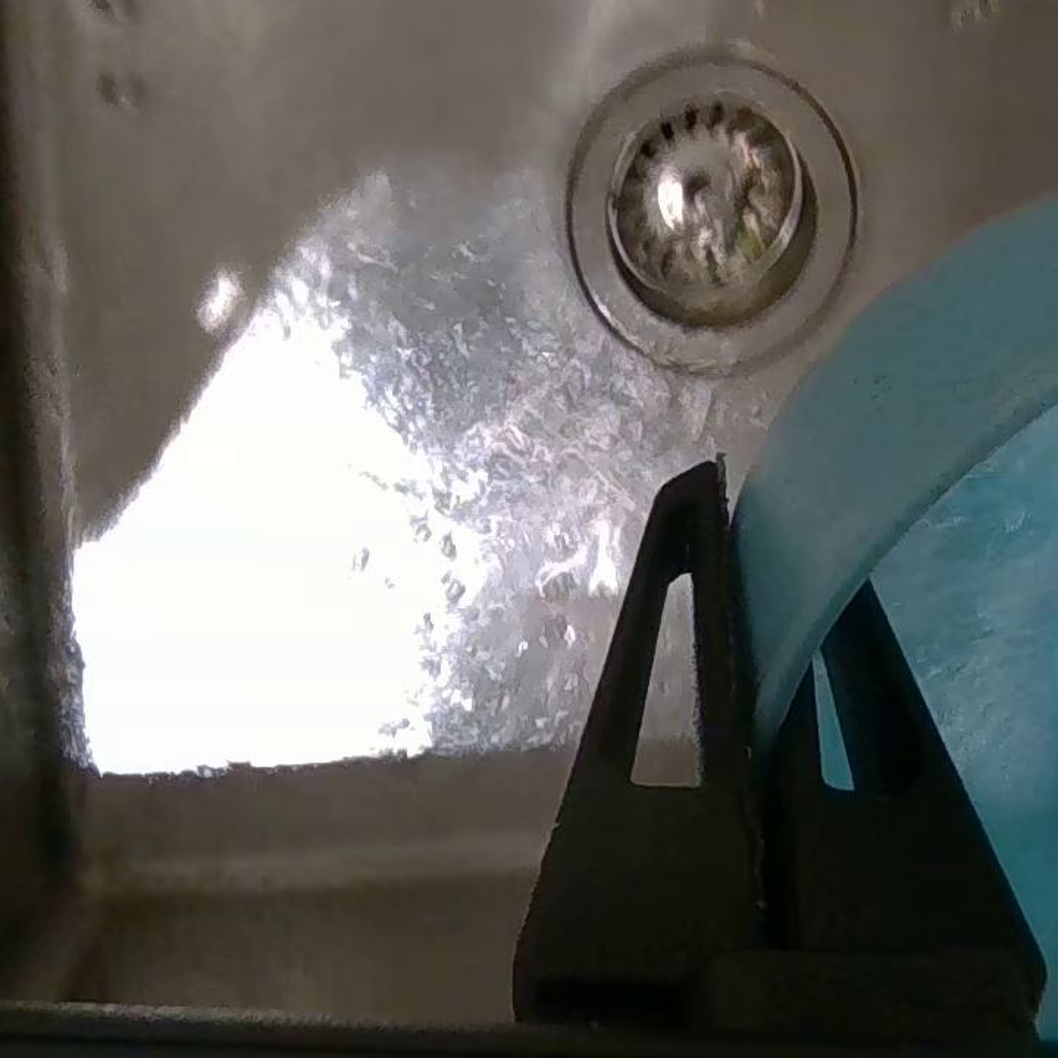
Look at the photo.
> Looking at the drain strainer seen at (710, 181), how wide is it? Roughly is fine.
~113 millimeters
